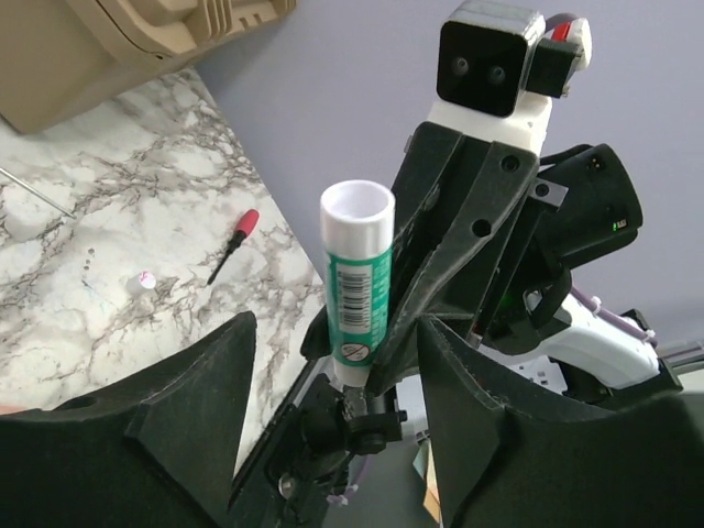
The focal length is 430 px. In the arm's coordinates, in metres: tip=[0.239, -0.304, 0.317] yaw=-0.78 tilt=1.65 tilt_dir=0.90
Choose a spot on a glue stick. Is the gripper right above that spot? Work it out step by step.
Glue stick: pixel (358, 208)
Going straight down, the gripper lands at: (329, 327)
Offset right in the image ≈ -0.038 m, after correcting for the viewing angle (in raw pixels, the point is right of the landing spot)
Offset up in the image ≈ -0.005 m, after correcting for the viewing angle (in raw pixels, the point is above the landing spot)
Image right, in the arm's axes = (cos(yaw), sin(yaw)) = (cos(-0.78), sin(-0.78)) = (0.711, -0.703)
Image up, in the arm's axes = (-sin(yaw), cos(yaw)) = (0.703, 0.711)
Move = offset right × image right + offset up × image up = -0.038 × (0.711, -0.703) + (-0.005) × (0.703, 0.711) = (-0.031, 0.023) m
New position = tip + move = (0.239, -0.304) + (-0.031, 0.023) = (0.208, -0.281) m
Length of the move = √((-0.031)² + 0.023²) = 0.039 m
Lined up (within 0.02 m)? 0.039 ≥ 0.02, so no
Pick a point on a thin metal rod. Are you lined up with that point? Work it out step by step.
Thin metal rod: pixel (23, 184)
Going straight down, the gripper lands at: (329, 327)
Offset right in the image ≈ -0.092 m
Offset up in the image ≈ 0.238 m
Image right, in the arm's axes = (cos(yaw), sin(yaw)) = (cos(-0.78), sin(-0.78)) = (0.711, -0.703)
Image up, in the arm's axes = (-sin(yaw), cos(yaw)) = (0.703, 0.711)
Move = offset right × image right + offset up × image up = -0.092 × (0.711, -0.703) + 0.238 × (0.703, 0.711) = (0.102, 0.234) m
New position = tip + move = (0.239, -0.304) + (0.102, 0.234) = (0.341, -0.070) m
Length of the move = √(0.102² + 0.234²) = 0.255 m
Lined up (within 0.02 m)? 0.255 ≥ 0.02, so no
